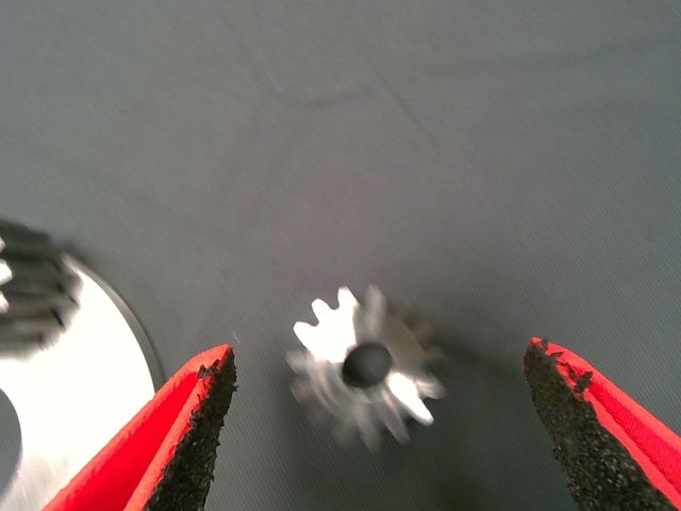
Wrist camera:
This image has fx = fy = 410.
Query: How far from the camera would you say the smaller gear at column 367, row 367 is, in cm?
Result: About 13.2cm.
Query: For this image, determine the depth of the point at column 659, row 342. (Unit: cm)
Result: About 13.5cm.
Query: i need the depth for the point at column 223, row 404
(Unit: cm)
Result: About 9.1cm.
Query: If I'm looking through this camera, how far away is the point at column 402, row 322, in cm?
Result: About 13.3cm.
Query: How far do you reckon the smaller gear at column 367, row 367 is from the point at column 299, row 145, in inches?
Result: About 3.1in.
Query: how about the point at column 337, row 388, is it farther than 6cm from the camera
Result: Yes.
